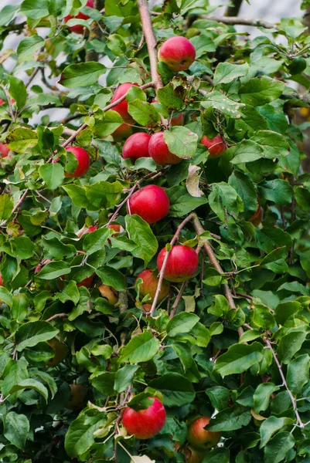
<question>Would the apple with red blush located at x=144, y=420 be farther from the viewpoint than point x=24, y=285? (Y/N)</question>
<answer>N</answer>
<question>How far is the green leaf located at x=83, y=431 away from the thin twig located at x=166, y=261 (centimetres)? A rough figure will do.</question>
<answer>34 centimetres</answer>
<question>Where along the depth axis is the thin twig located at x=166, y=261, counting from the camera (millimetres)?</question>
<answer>1825 millimetres</answer>
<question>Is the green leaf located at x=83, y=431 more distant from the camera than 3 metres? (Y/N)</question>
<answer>N</answer>
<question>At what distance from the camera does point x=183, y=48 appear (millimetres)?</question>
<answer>2012 millimetres</answer>
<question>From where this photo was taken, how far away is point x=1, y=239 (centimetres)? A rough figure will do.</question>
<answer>193 centimetres</answer>
